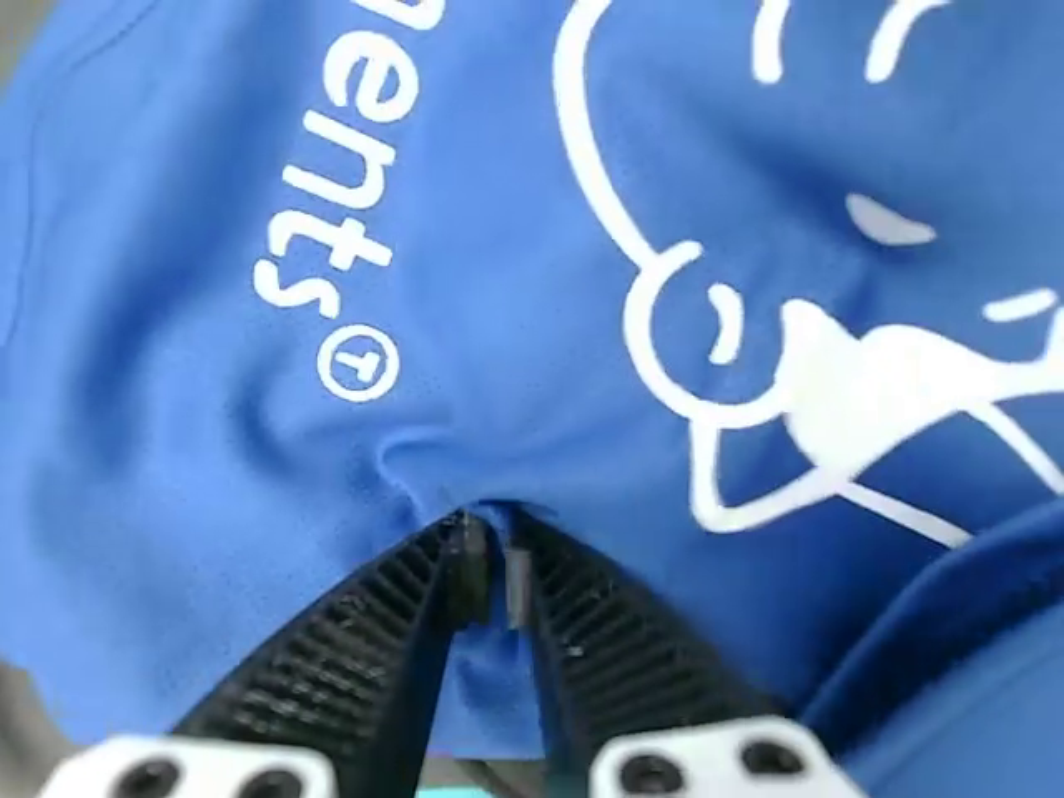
[request] which way would the white graphic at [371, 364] have to go, left or right, to be in the middle of the frame horizontally?
[reply] Right.
[request] In terms of the image's left and right, which way does the white graphic go to reach the blue shirt at [689, 278]?
[reply] Right.
[request] is the white graphic more than 40 millimeters across
[reply] No.
